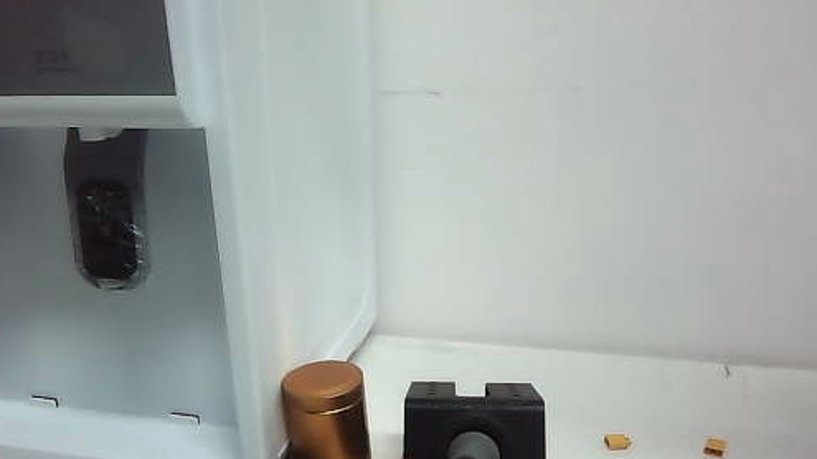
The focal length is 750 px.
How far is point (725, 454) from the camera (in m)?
0.45
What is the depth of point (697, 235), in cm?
53.8
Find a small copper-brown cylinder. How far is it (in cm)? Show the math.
Position in the image: (322, 393)
Endpoints: (287, 432), (366, 424)
Apparent size = sqrt((366 - 287)**2 + (432 - 424)**2) = 79 px
Physical size ~ 4.5 cm
Distance from the camera = focal length * physical size / apparent size = 750 * 4.5 / 79 = 42.7 cm
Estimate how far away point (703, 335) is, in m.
0.56
